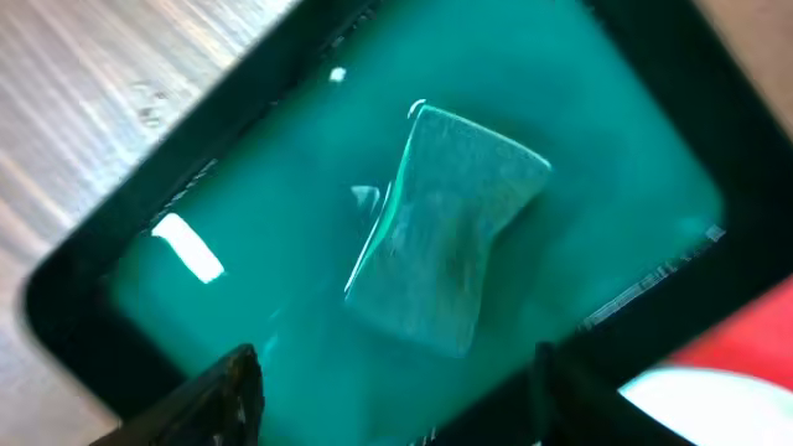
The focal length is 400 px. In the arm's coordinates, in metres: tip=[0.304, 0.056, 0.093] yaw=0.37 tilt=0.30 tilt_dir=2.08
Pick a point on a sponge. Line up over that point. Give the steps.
Sponge: at (447, 236)
Spot straight below the gripper: (402, 278)
Offset right in the picture ≈ 0.018 m
Offset up in the picture ≈ 0.018 m
Picture right, in the arm's axes = (cos(yaw), sin(yaw)) = (cos(0.37), sin(0.37)) = (0.932, 0.362)
Picture up, in the arm's axes = (-sin(yaw), cos(yaw)) = (-0.362, 0.932)
Move = offset right × picture right + offset up × picture up = 0.018 × (0.932, 0.362) + 0.018 × (-0.362, 0.932) = (0.010, 0.023) m
Target = tip + move = (0.304, 0.056) + (0.010, 0.023) = (0.314, 0.079) m
Length of the move = √(0.010² + 0.023²) = 0.025 m
Lined up before the move (within 0.02 m)? 0.025 ≥ 0.02, so no
